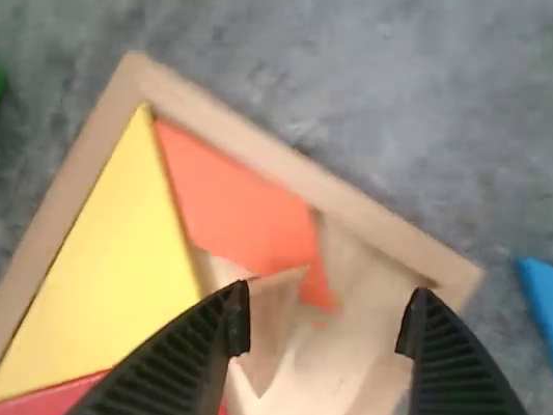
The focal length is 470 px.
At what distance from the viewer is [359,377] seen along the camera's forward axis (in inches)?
5.90

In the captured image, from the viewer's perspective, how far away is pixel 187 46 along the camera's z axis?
13.5 centimetres

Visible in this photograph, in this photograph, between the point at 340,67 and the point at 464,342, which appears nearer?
the point at 464,342

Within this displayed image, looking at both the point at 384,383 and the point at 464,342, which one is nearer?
the point at 464,342

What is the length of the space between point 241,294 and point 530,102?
0.10m

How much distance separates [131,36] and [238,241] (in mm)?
64

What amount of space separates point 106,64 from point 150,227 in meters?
0.05

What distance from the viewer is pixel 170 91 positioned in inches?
5.07

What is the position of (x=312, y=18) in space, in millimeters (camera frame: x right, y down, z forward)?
(10, -54, 136)

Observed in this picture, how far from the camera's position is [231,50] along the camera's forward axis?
136 millimetres

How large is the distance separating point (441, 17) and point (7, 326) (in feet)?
0.50

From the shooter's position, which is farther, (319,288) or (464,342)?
(319,288)

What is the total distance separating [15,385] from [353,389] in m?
0.10

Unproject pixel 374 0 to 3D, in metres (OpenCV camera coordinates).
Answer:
(0.028, -0.059, 0.136)

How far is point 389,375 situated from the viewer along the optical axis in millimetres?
142

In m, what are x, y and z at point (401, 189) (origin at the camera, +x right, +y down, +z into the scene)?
(0.038, -0.006, 0.144)

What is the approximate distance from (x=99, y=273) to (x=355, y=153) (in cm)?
8.2

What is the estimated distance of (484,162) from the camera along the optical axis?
0.14 m

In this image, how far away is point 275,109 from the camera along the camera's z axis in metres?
0.14

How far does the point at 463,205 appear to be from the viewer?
0.14 metres

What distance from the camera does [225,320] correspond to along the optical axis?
0.362ft
